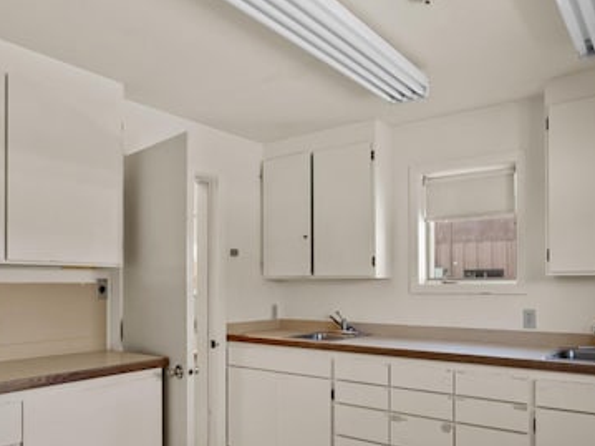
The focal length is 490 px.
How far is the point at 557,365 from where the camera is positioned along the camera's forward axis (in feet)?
7.48

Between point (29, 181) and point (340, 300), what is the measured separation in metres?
2.31

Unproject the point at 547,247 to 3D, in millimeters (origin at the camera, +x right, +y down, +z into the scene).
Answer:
(1478, 151, 2802)

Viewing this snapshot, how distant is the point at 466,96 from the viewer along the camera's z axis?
318 cm

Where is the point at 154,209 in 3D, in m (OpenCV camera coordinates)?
(-0.79, -0.06, 2.83)

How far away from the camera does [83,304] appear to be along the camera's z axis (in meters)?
2.95

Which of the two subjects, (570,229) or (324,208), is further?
(324,208)

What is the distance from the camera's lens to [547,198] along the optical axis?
9.25 feet

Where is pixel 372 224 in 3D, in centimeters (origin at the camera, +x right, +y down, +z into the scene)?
(55, 2, 353)

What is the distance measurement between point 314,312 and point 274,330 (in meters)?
0.37

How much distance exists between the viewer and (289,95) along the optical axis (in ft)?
10.5

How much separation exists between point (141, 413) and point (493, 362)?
1861mm

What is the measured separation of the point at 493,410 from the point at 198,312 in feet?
7.32

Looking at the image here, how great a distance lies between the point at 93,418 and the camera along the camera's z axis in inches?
91.7

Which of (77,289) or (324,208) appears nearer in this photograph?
(77,289)

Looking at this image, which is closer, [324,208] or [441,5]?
[441,5]

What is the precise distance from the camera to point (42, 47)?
8.67ft

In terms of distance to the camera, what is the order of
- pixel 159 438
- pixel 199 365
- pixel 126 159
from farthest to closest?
pixel 199 365 > pixel 126 159 > pixel 159 438

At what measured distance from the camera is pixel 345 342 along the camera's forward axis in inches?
126

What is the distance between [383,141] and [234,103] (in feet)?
3.66

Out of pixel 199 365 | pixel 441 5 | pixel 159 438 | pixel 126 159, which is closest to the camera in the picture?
pixel 441 5

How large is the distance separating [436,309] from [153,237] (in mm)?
1964

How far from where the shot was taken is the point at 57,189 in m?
2.63
